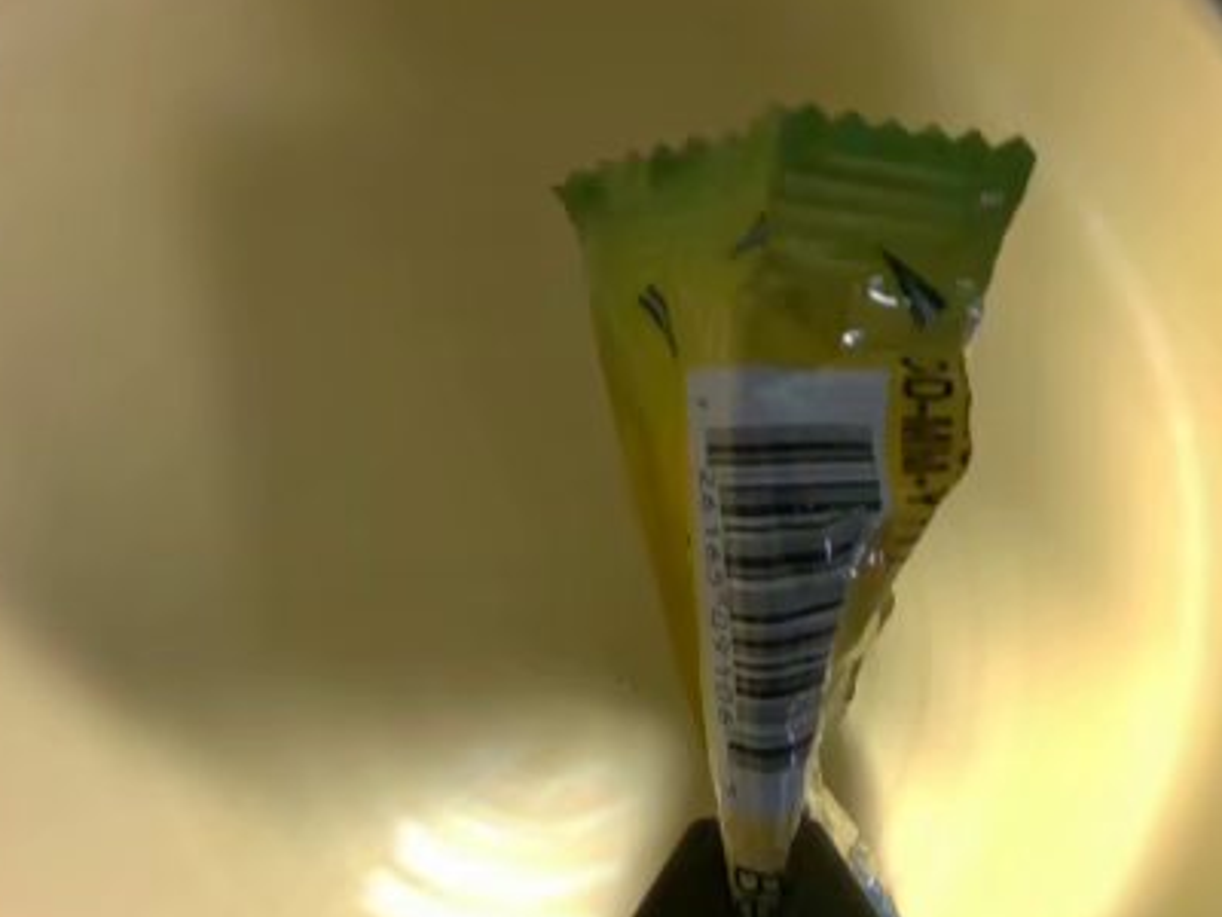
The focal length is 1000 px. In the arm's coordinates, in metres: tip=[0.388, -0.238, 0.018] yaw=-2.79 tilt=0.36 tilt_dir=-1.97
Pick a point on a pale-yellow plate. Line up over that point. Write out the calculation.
Pale-yellow plate: at (218, 426)
Spot straight below the gripper: (691, 775)
Gap right in the picture ≈ -0.047 m
Gap up in the picture ≈ 0.042 m
Picture right, in the arm's axes = (cos(yaw), sin(yaw)) = (cos(-2.79), sin(-2.79)) = (-0.939, -0.344)
Picture up, in the arm's axes = (-sin(yaw), cos(yaw)) = (0.344, -0.939)
Move = gap right × picture right + gap up × picture up = -0.047 × (-0.939, -0.344) + 0.042 × (0.344, -0.939) = (0.059, -0.023) m
Goal = tip + move = (0.388, -0.238) + (0.059, -0.023) = (0.447, -0.261) m
Length of the move = √(0.059² + (-0.023)²) = 0.063 m
Lined up before the move (within 0.02 m)? 0.063 ≥ 0.02, so no
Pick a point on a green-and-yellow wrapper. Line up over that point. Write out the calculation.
Green-and-yellow wrapper: at (798, 426)
Spot straight below the gripper: (691, 775)
Gap right in the picture ≈ 0.003 m
Gap up in the picture ≈ 0.044 m
Picture right, in the arm's axes = (cos(yaw), sin(yaw)) = (cos(-2.79), sin(-2.79)) = (-0.939, -0.344)
Picture up, in the arm's axes = (-sin(yaw), cos(yaw)) = (0.344, -0.939)
Move = gap right × picture right + gap up × picture up = 0.003 × (-0.939, -0.344) + 0.044 × (0.344, -0.939) = (0.012, -0.042) m
Goal = tip + move = (0.388, -0.238) + (0.012, -0.042) = (0.400, -0.280) m
Length of the move = √(0.012² + (-0.042)²) = 0.044 m
Lined up before the move (within 0.02 m)? 0.044 ≥ 0.02, so no
